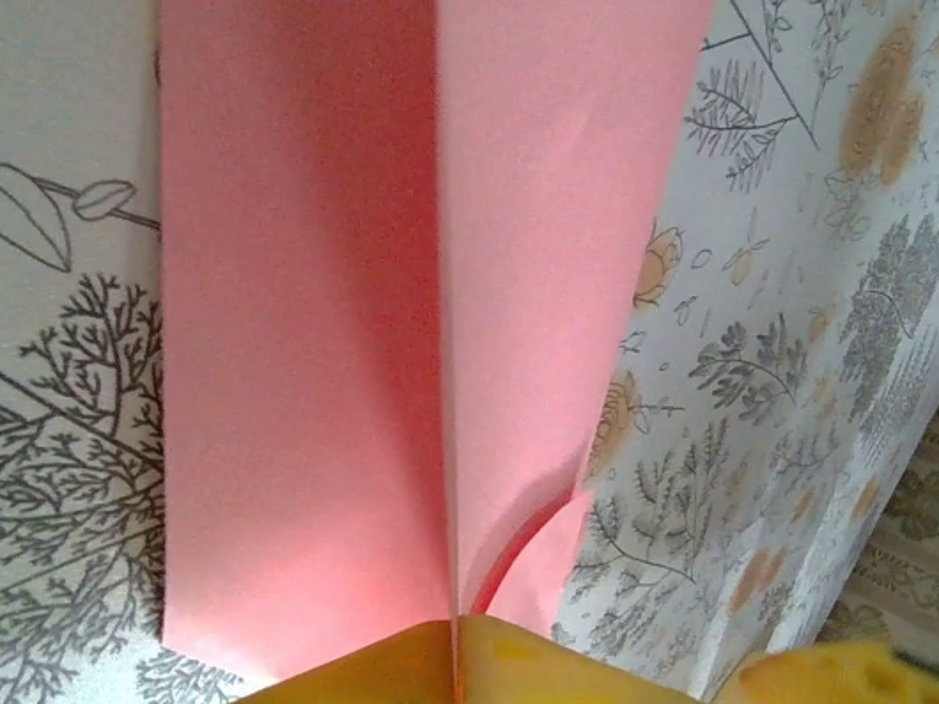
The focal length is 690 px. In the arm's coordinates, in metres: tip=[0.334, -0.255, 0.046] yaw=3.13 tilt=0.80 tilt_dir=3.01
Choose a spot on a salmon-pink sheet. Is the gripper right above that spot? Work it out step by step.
Salmon-pink sheet: at (406, 291)
Where the gripper would land: (331, 549)
Gap right in the picture ~ 0.018 m
Gap up in the picture ~ 0.039 m
Picture right, in the arm's axes = (cos(yaw), sin(yaw)) = (cos(3.13), sin(3.13)) = (-1.000, 0.012)
Picture up, in the arm's axes = (-sin(yaw), cos(yaw)) = (-0.012, -1.000)
Move = gap right * picture right + gap up * picture up = 0.018 * (-1.000, 0.012) + 0.039 * (-0.012, -1.000) = (-0.018, -0.039) m
Target = tip + move = (0.334, -0.255) + (-0.018, -0.039) = (0.316, -0.294) m
Length of the move = sqrt((-0.018)**2 + (-0.039)**2) = 0.043 m
Lined up (within 0.02 m)? 0.043 >= 0.02, so no
